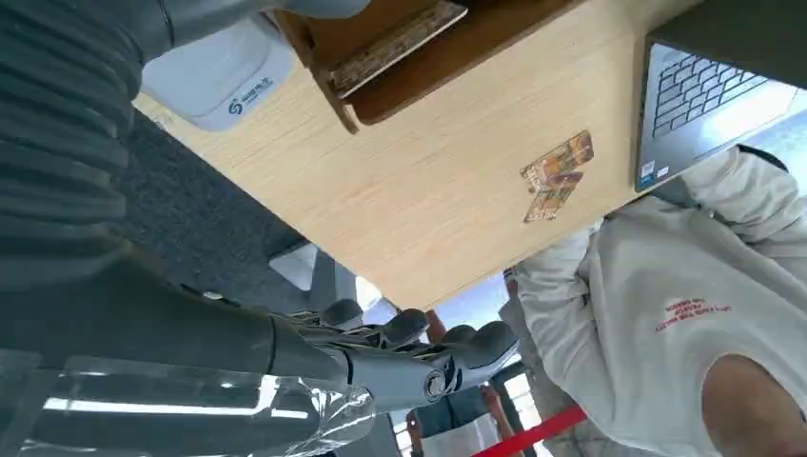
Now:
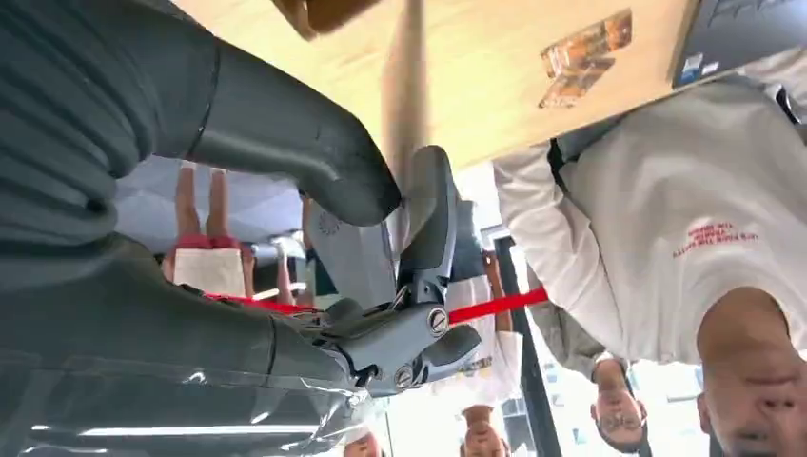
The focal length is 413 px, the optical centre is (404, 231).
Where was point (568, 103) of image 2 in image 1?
[550, 215]
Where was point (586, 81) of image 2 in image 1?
[562, 194]
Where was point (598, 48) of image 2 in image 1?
[567, 164]
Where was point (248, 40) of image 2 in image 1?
[262, 183]
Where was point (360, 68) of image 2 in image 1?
[363, 200]
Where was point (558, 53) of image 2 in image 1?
[535, 171]
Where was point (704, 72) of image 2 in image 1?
[659, 176]
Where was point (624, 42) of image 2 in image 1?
[588, 157]
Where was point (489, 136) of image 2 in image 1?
[482, 256]
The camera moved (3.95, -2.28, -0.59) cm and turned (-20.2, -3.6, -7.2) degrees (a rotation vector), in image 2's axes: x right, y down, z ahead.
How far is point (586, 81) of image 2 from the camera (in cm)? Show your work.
In image 1: (562, 194)
Lens distortion: small
Corrected for the turn = (562, 194) rotated by (20.2, 3.6, 7.2) degrees = (623, 58)
Disparity in x = 623 − 586 = 37 px
Pixels from centre = 623 − 404 = 219 px
Depth = (focal length × move right − pixels from centre × move ahead) / disparity = (413 × 3.95 − 219 × (-0.59)) / 37 = (1631.35 − (-129.21)) / 37 = 1760.56 / 37 = 47.6 cm
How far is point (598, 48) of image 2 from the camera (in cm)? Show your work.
In image 1: (567, 164)
Lens distortion: small
Corrected for the turn = (567, 164) rotated by (20.2, 3.6, 7.2) degrees = (639, 22)
Disparity in x = 639 − 598 = 41 px
Pixels from centre = 639 − 404 = 235 px
Depth = (focal length × move right − pixels from centre × move ahead) / disparity = (413 × 3.95 − 235 × (-0.59)) / 41 = (1631.35 − (-138.65)) / 41 = 1770 / 41 = 43.2 cm
